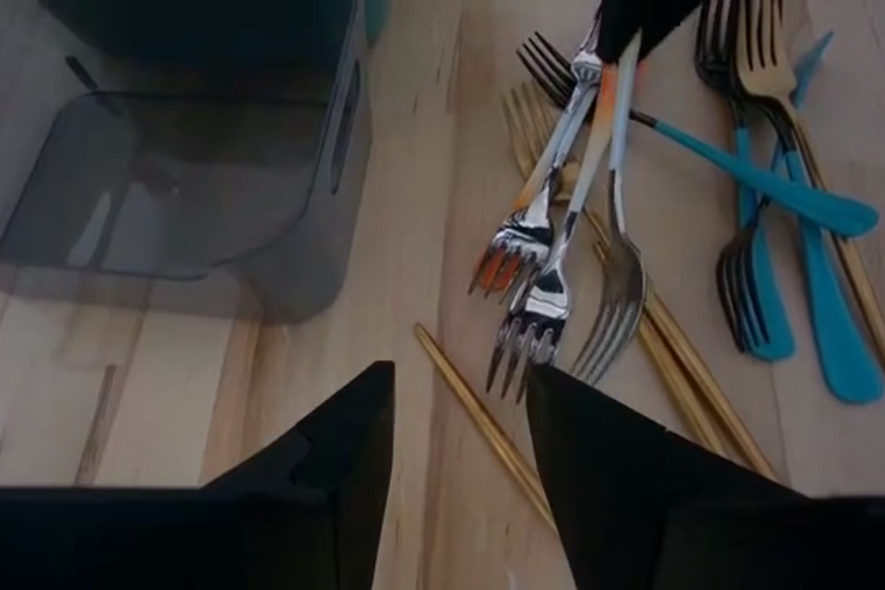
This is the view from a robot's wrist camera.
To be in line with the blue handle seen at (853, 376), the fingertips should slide 16.2 centimetres to the right.
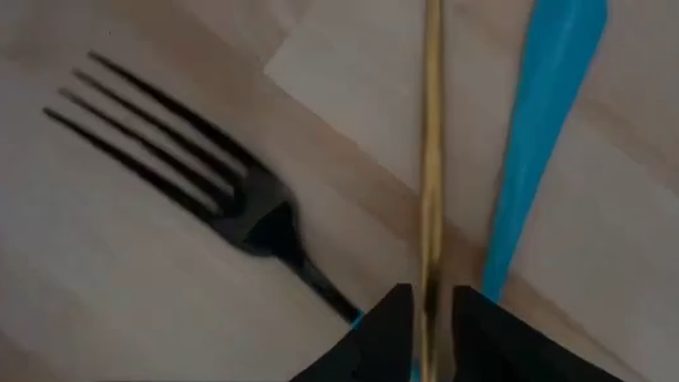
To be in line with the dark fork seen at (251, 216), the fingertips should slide 5.3 centimetres to the left.
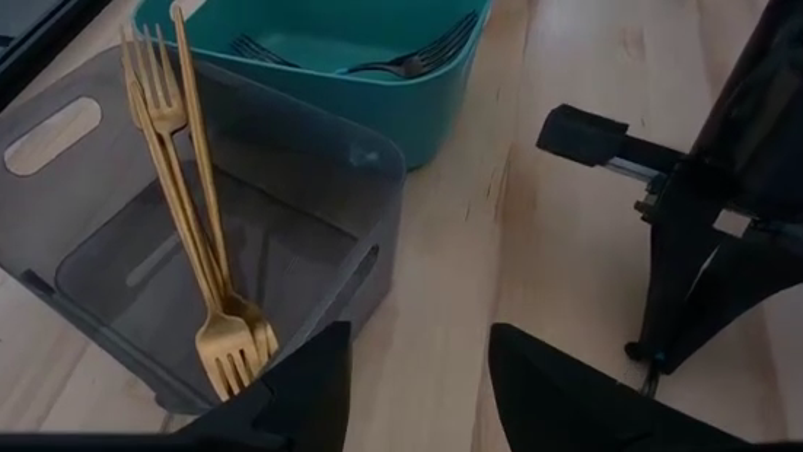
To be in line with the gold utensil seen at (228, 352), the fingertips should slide 7.5 centimetres to the left.
